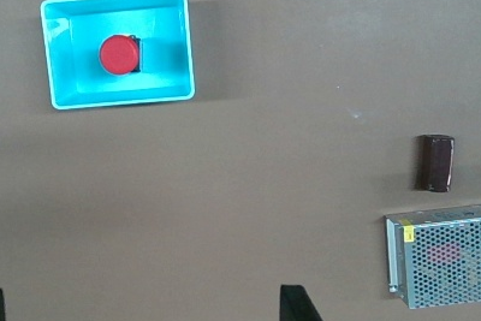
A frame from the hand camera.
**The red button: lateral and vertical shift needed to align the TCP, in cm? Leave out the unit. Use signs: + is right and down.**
(-4.4, -10.0)

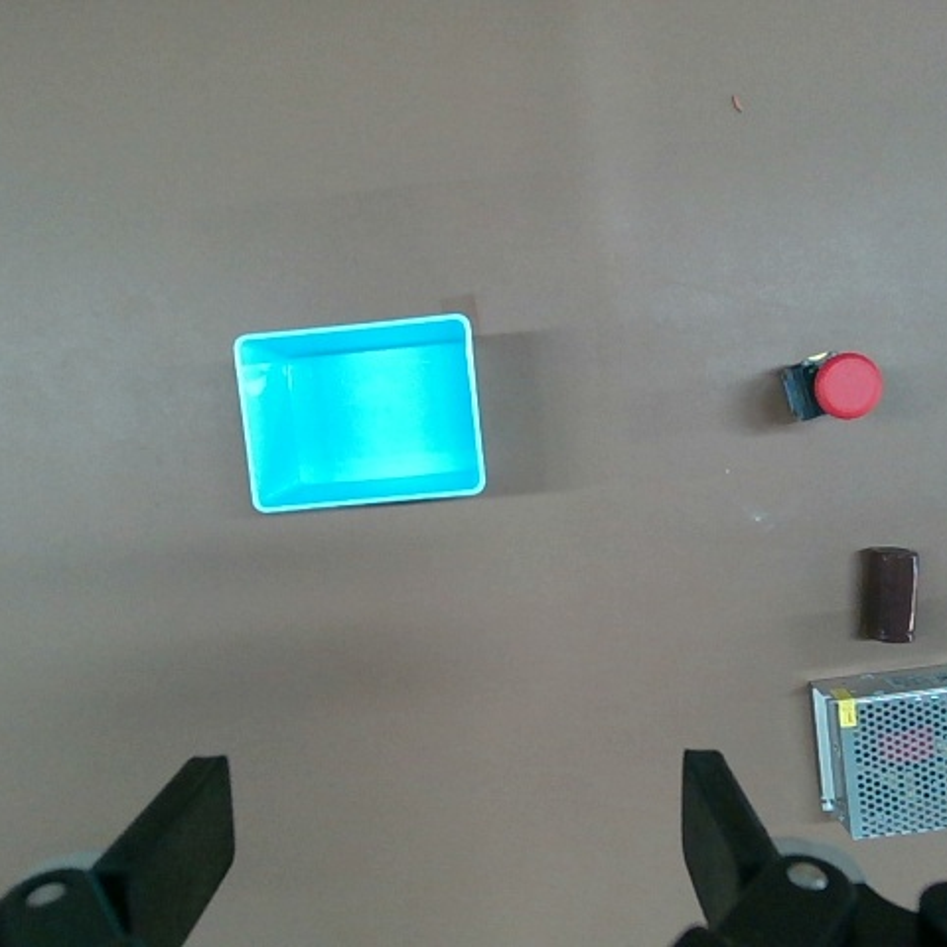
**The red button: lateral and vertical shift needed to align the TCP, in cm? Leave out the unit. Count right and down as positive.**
(20.6, -9.5)

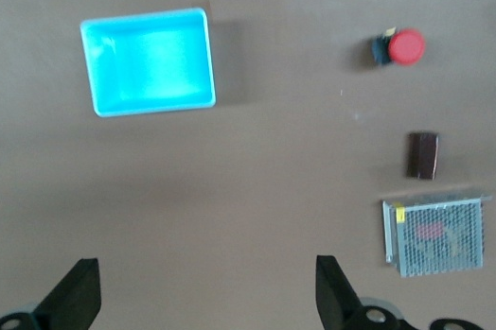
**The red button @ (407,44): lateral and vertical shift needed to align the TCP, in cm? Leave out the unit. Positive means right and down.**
(20.1, -13.1)

